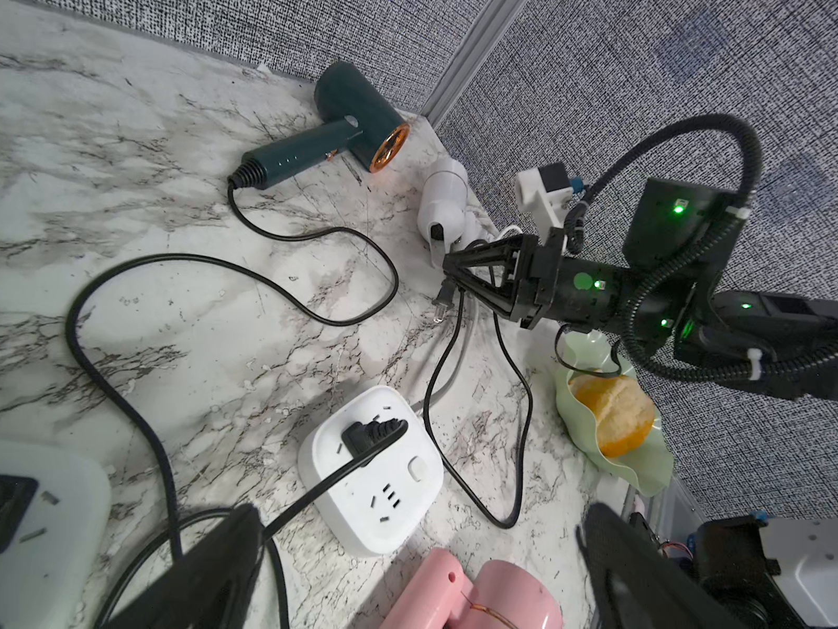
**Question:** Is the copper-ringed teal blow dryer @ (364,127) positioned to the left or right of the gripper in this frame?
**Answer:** left

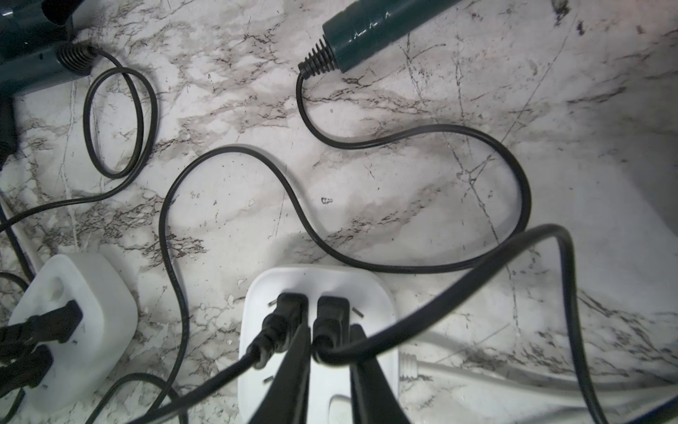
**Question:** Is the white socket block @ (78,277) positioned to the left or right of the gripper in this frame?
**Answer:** left

